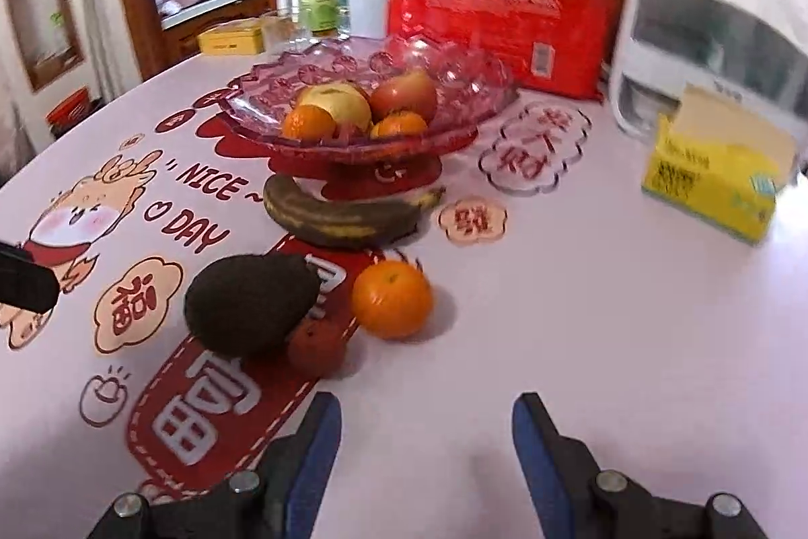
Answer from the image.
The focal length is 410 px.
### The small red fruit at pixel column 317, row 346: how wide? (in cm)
3.1

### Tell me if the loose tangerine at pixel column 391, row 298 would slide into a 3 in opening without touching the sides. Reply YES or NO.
YES

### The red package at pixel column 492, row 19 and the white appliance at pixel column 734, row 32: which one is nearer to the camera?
white appliance

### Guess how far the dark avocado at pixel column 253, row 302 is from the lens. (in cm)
19.7

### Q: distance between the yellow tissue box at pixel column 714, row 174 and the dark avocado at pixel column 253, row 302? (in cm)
36.7

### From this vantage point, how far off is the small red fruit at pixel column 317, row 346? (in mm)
207

